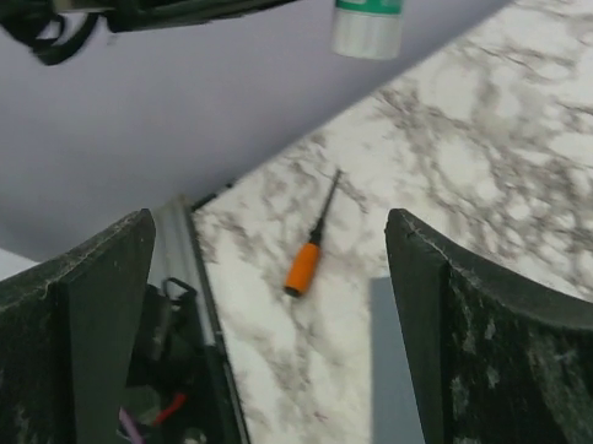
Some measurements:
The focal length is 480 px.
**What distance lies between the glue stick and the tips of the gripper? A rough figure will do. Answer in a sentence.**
The Euclidean distance from the gripper fingertips to the glue stick is 3 inches.

